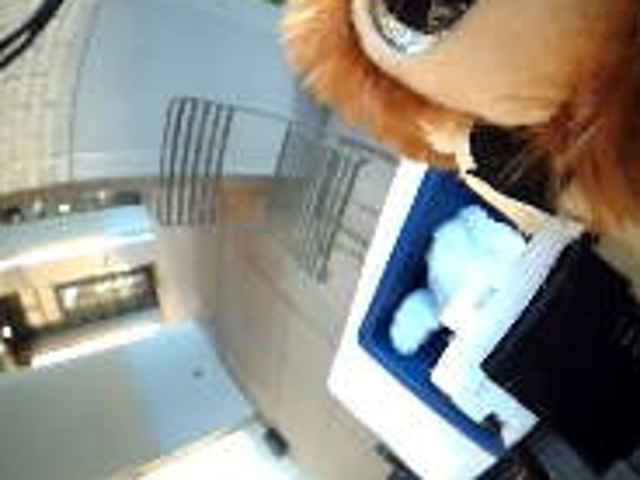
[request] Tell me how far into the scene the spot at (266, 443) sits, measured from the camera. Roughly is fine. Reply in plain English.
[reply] In this image, the depth of the spot at (266, 443) is roughly 2.6 metres.
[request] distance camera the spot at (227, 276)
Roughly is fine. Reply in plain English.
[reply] The estimated depth of the spot at (227, 276) from the camera is 2.7 metres.
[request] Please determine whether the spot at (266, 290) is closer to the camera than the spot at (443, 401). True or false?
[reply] False.
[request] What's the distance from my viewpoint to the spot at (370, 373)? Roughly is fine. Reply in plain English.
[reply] The spot at (370, 373) has a depth from the camera of 0.3 metres.
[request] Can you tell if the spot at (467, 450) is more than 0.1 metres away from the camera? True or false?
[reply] True.
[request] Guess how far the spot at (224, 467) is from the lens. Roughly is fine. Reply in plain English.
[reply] From the lens, the spot at (224, 467) is about 2.3 metres away.
